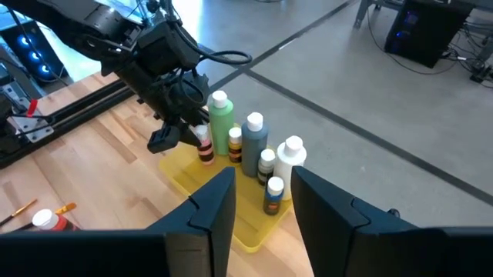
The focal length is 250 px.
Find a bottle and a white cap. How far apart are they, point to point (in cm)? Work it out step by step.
Bottle: at (254, 128), depth ≈ 44.1 cm
White cap: at (45, 218), depth ≈ 38.7 cm
Gap in the image plane ≈ 35.8 cm
Depth gap = 44.1 - 38.7 = 5.4 cm
Distance = √(gap in the image plane² + depth gap²) = √(35.8² + 5.4²) = 36.2 cm
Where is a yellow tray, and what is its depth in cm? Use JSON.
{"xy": [189, 174], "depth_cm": 55.4}
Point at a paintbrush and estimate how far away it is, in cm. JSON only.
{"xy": [23, 208], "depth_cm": 49.6}
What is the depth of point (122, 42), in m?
0.356
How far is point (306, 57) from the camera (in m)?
2.366
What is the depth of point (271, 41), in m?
2.553
